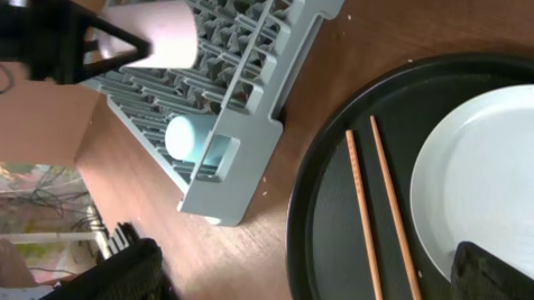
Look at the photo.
Give me the fingertip distance to the chopstick @ (348, 133). Report lengths in centimetres.
33 cm
